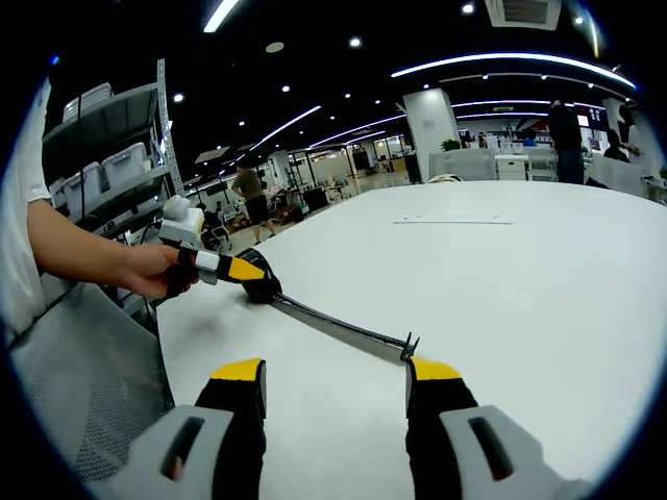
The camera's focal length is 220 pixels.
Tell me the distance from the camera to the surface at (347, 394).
6.4 inches
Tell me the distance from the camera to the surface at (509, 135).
162.6 inches
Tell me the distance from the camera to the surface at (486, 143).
143.4 inches
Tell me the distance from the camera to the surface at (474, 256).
11.7 inches
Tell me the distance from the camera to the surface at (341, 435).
5.0 inches
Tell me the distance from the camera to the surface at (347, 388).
6.7 inches
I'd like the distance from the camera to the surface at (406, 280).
11.8 inches
